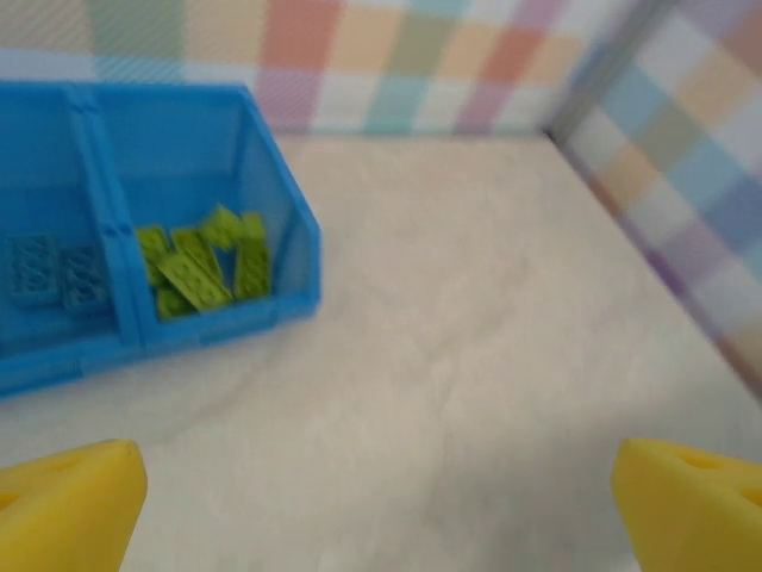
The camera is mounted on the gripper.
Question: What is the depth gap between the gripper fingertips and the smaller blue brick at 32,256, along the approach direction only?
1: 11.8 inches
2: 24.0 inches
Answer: 1

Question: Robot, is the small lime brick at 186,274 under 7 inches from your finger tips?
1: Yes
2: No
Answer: 2

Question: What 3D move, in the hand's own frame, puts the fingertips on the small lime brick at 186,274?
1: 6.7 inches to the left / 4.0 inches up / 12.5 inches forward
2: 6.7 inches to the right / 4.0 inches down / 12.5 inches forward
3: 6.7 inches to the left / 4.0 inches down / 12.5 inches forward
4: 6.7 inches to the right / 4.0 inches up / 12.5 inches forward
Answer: 3

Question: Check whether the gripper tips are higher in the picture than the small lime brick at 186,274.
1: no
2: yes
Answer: 1

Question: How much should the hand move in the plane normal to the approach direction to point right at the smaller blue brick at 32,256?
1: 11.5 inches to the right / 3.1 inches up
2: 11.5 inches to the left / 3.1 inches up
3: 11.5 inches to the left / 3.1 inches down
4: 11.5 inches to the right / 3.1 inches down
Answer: 3

